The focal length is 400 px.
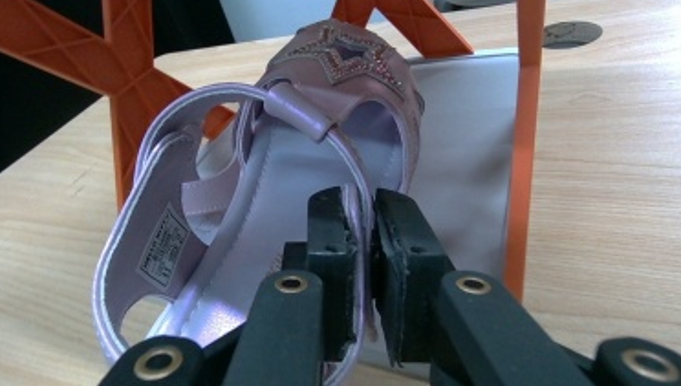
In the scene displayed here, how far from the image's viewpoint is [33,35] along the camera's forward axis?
20.1cm

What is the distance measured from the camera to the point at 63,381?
0.654 feet

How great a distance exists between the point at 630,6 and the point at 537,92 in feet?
0.90

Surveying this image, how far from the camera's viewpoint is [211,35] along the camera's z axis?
1.48m

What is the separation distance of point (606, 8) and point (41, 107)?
3.792 feet

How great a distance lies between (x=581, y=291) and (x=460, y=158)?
3.75 inches

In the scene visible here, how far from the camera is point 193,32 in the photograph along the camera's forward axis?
1.41 metres

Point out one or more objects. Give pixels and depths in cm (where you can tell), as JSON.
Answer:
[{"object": "orange side struts", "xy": [132, 59], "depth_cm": 25.3}, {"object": "sandal", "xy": [286, 196]}, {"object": "grey shelf floor", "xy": [469, 150], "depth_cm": 23.6}]

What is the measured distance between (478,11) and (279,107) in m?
0.38

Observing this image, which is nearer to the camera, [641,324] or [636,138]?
[641,324]

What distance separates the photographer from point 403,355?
7.8 cm

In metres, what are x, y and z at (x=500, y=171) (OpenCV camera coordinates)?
(0.086, -0.012, 0.217)

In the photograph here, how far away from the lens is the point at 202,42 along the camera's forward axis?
1.45 meters

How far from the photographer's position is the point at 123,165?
0.25 meters

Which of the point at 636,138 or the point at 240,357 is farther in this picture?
the point at 636,138

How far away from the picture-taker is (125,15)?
0.806 ft

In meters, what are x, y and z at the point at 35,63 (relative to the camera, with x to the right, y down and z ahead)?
(-0.161, -0.069, 0.202)

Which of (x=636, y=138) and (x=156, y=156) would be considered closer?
(x=156, y=156)
